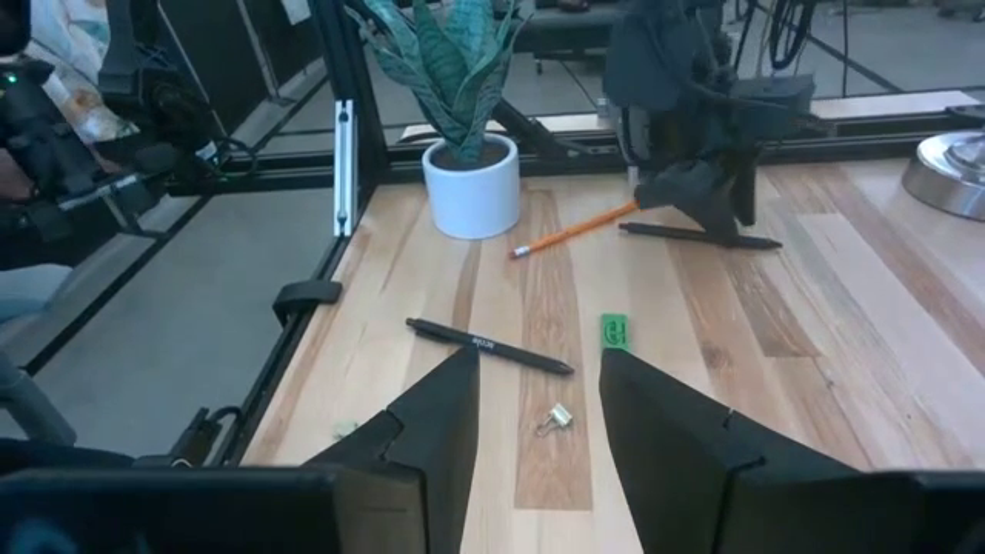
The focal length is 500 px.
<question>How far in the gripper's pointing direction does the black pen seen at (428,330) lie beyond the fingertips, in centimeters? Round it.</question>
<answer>Close to 27 cm.</answer>
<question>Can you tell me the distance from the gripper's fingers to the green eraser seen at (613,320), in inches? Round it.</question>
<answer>I estimate 12 in.</answer>
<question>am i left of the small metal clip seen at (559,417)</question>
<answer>Yep.</answer>
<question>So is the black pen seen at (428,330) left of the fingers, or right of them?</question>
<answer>left</answer>
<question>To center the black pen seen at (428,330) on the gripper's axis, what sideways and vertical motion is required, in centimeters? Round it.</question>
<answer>In the tool frame, pointing the fingers straight at the black pen seen at (428,330) calls for a shift of 6 cm to the left and 12 cm down.</answer>
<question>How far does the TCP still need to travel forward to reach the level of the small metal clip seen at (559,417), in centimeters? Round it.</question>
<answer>The small metal clip seen at (559,417): 18 cm.</answer>
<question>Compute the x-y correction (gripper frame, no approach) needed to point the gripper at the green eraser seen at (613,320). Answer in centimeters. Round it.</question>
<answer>Move the gripper 8 cm to the right and 11 cm down.</answer>
